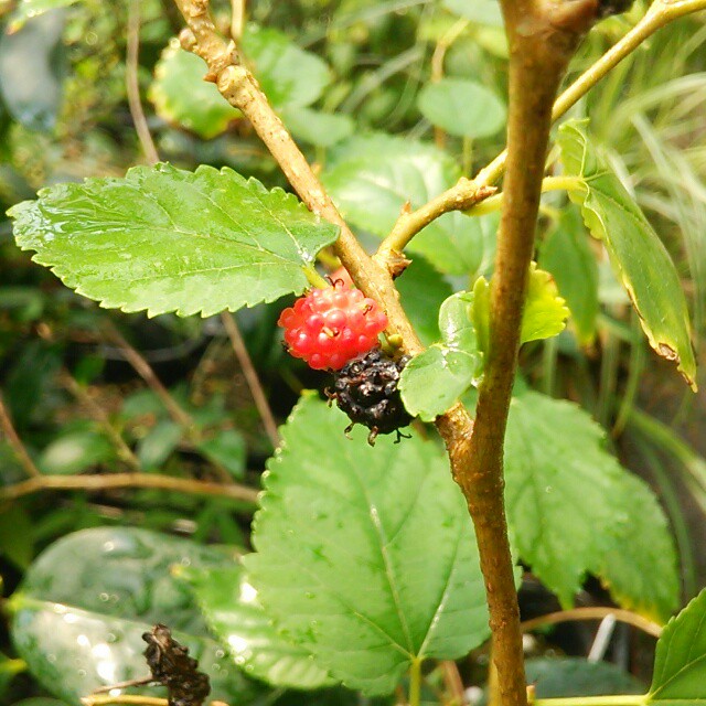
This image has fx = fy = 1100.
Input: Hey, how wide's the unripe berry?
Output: approximately 13 mm
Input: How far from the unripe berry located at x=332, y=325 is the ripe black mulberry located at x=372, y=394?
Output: approximately 12 mm
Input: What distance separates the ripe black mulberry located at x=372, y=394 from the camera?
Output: approximately 131 mm
